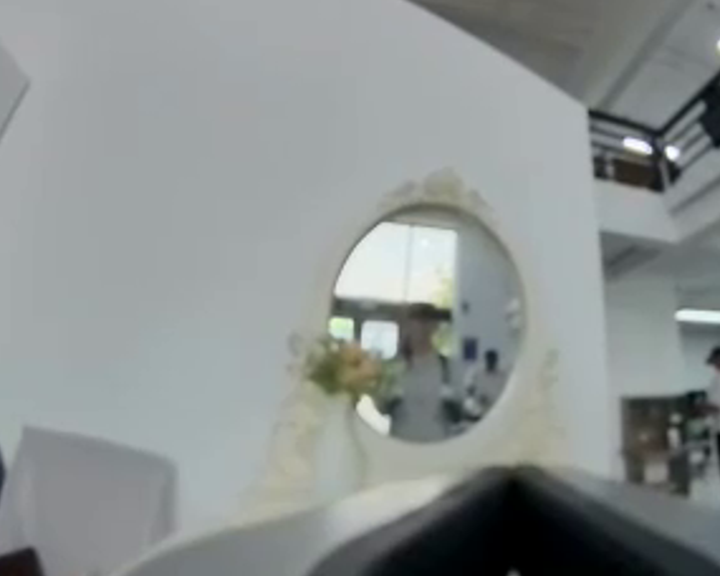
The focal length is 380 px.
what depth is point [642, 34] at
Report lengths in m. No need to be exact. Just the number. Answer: 2.9
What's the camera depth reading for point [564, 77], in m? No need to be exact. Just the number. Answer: 4.7
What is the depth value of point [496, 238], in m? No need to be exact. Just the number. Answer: 0.9
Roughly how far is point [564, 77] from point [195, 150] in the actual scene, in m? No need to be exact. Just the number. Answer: 5.8
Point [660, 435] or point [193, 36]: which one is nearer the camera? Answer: point [193, 36]
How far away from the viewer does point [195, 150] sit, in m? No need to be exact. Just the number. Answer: 1.0
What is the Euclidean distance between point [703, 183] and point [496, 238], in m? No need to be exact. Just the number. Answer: 2.6
